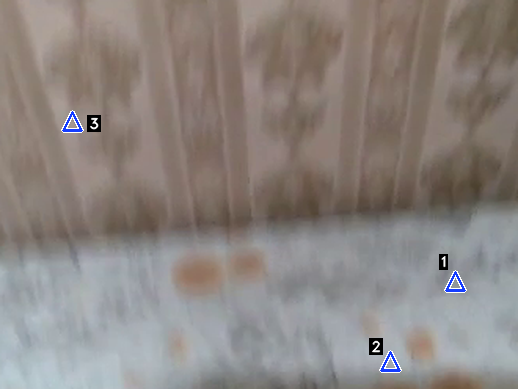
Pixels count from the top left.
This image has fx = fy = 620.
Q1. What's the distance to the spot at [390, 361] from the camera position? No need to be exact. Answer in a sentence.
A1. The camera is separated from the spot at [390, 361] by 43 cm.

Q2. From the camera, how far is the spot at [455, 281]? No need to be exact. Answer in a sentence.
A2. The camera depth at the spot at [455, 281] is 48 cm.

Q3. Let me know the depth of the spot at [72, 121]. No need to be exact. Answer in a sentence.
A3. The distance between the camera and the spot at [72, 121] comes out to 44 cm.

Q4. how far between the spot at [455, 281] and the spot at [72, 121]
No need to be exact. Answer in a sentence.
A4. The estimated distance from the spot at [72, 121] to the spot at [455, 281] is 31 cm.

